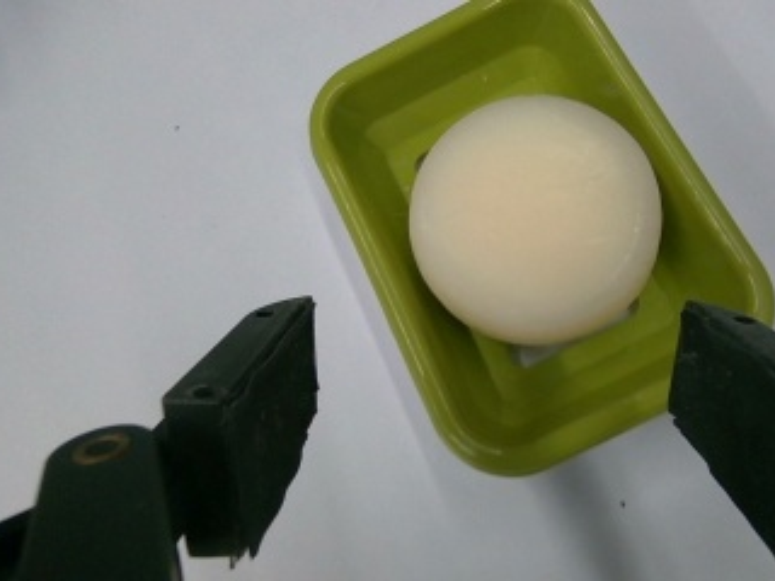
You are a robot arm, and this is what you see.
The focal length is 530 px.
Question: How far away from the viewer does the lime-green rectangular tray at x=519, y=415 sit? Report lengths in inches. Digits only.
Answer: 5.9

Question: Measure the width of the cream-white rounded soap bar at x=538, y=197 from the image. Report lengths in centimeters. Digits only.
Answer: 6.2

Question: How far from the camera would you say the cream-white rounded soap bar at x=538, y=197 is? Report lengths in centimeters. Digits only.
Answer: 12.9

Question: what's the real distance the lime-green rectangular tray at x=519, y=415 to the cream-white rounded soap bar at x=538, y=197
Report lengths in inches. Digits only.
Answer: 2.4

